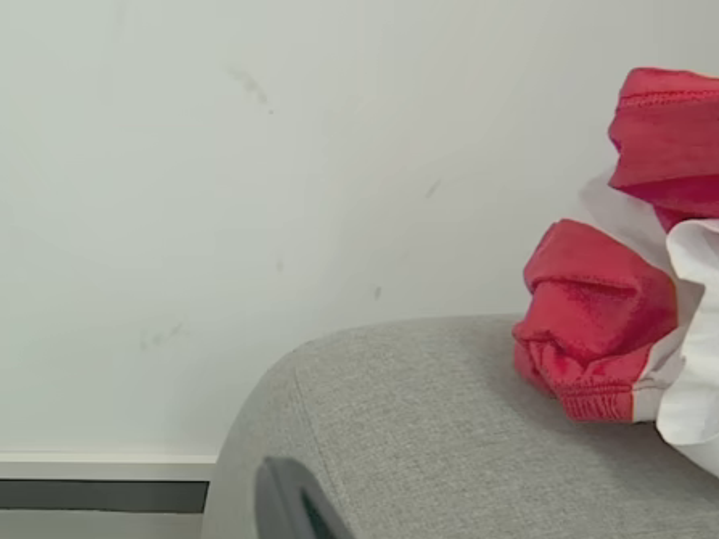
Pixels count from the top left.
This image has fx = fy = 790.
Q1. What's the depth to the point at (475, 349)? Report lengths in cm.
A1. 44.9

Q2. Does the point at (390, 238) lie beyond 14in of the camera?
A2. yes

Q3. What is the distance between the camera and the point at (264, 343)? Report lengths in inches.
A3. 29.6

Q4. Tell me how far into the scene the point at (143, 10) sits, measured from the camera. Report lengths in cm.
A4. 62.2

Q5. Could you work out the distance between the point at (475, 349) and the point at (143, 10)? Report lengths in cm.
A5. 37.2

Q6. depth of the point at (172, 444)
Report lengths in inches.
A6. 30.5

